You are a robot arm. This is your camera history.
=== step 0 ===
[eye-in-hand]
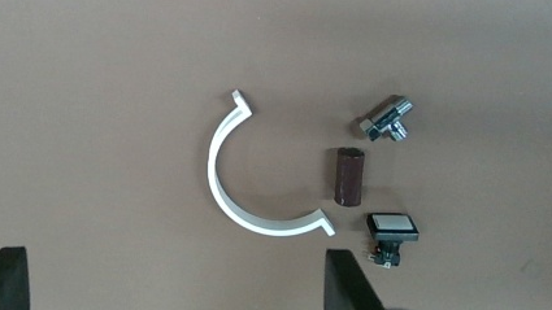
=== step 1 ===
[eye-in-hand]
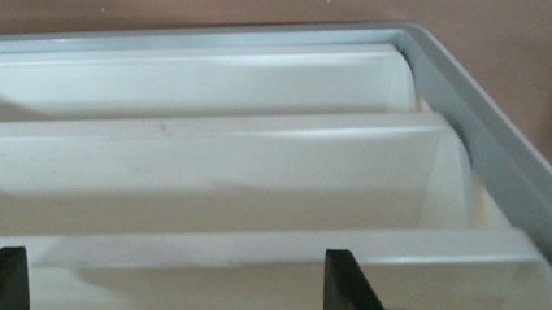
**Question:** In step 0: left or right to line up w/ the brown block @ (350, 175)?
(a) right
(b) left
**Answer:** a

